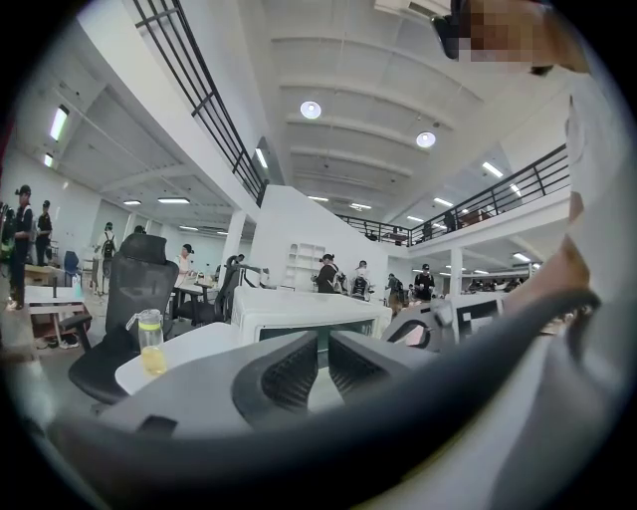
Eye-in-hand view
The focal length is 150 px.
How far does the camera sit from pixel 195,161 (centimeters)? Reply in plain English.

Looking through the camera, pixel 195,161 is about 161.0cm away.

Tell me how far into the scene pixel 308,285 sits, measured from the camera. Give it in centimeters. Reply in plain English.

Seen from the camera, pixel 308,285 lies at a depth of 387.7cm.

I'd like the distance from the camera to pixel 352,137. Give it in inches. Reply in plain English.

Seen from the camera, pixel 352,137 lies at a depth of 175.6in.

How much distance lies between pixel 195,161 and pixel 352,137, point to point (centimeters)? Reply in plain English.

The 3D distance between pixel 195,161 and pixel 352,137 comes to 499.4cm.

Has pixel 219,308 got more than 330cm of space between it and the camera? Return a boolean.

False

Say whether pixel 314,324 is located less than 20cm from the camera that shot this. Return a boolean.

False

